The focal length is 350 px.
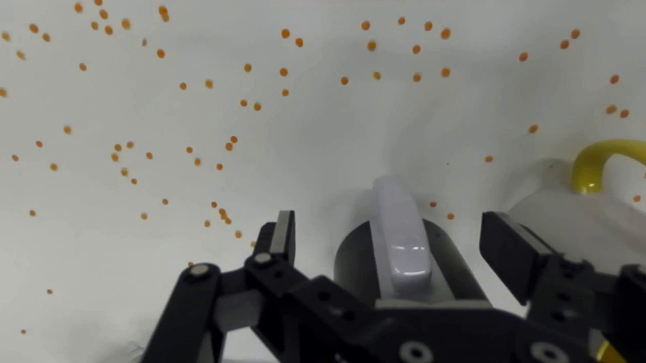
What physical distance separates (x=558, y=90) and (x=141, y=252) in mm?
287

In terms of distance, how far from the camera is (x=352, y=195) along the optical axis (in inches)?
8.93

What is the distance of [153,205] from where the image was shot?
0.234 meters

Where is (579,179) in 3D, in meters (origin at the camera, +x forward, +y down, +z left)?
(0.200, -0.001, -0.146)

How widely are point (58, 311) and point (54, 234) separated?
0.240ft

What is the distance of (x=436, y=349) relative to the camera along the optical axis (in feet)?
0.239

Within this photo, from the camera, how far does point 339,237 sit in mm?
238

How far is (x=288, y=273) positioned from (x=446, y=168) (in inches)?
5.74

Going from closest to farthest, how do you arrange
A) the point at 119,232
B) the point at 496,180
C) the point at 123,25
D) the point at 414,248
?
the point at 414,248
the point at 123,25
the point at 496,180
the point at 119,232

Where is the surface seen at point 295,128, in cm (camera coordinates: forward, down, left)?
(21.1, -3.2, 1.7)

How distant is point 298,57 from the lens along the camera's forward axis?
0.196 m

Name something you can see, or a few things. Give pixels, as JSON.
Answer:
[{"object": "dark mug", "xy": [351, 252]}]

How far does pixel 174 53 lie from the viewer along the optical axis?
197 mm

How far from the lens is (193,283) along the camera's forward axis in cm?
10.3

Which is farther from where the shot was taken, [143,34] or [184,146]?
[184,146]

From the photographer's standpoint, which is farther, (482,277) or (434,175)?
(482,277)

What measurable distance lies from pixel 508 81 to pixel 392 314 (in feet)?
0.553

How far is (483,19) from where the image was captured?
0.186m
